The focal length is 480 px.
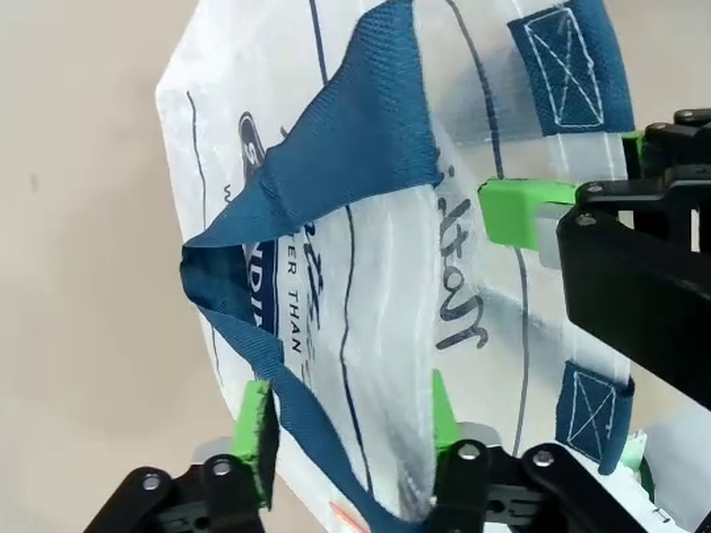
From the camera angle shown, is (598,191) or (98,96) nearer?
(598,191)

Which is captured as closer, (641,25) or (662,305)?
(662,305)

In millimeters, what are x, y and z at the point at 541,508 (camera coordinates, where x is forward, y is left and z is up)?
(91, -41, -54)

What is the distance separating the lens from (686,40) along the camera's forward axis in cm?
38.9

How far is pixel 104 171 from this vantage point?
321 millimetres

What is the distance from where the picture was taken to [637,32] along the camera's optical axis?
14.84 inches

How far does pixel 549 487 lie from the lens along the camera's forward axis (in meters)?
0.089

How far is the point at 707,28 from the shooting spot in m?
0.391

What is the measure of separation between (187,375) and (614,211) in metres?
0.356

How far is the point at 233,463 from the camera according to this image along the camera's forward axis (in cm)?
9.9

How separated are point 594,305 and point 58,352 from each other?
398 mm

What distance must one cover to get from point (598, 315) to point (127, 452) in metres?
0.419

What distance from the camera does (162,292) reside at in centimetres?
35.4

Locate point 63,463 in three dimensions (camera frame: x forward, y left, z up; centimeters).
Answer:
(37.2, 28.1, -18.8)

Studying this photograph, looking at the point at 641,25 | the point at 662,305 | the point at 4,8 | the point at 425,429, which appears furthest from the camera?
the point at 641,25

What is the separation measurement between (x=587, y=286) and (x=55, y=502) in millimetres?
515

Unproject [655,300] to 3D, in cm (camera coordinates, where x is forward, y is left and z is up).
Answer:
(8.4, -6.1, -0.7)

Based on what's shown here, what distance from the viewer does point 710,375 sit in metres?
0.074

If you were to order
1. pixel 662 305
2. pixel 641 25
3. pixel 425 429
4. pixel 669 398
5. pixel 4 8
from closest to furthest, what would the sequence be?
pixel 662 305 < pixel 425 429 < pixel 4 8 < pixel 641 25 < pixel 669 398

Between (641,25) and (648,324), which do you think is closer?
(648,324)

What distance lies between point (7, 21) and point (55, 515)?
0.472m

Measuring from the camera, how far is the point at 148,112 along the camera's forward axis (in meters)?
0.318

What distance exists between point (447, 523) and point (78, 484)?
0.449 meters
